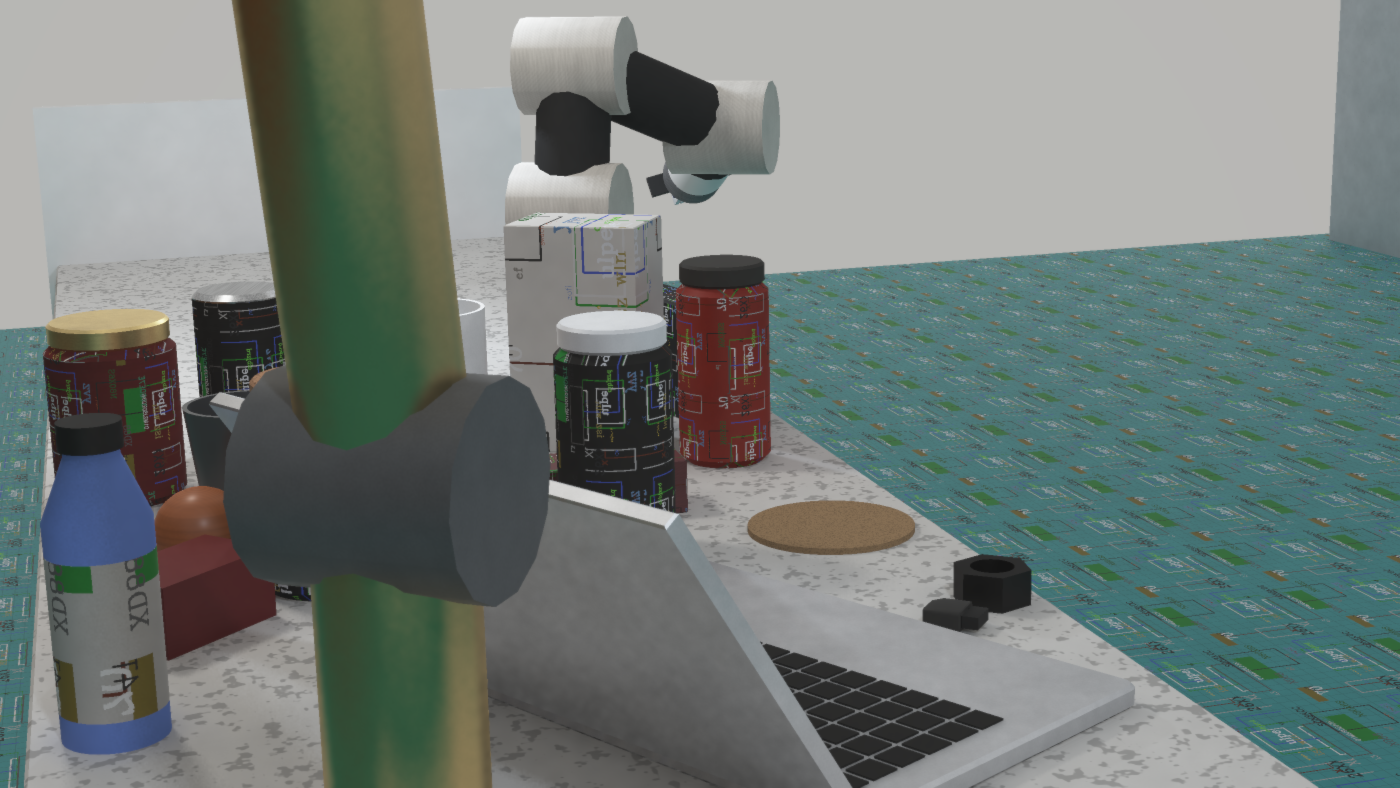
Find the depth of the coaster near <831, 527>. Give it in millimetres. A rough figure will do.
=> 1262
The nut near <993, 582> is how far from the camera in millimetres? A rough figure will do.
=> 1109
What's the additional depth of the jar near <723, 361> compared with the spot at pixel <374, 705> in millimetres? A rough figure will do.
=> 727
I want to know how far the spot at pixel <225, 312> is from the coaster near <831, 527>. Give it in millimetres. A rough figure will do.
=> 472
Find the distance between the spot at pixel <510, 318> and the camera. Give it in millimetres. A rough figure will do.
=> 1458
I'd like the distance from the camera to the plug near <955, 614>. Give it in millimetres. A rough figure will do.
=> 1081
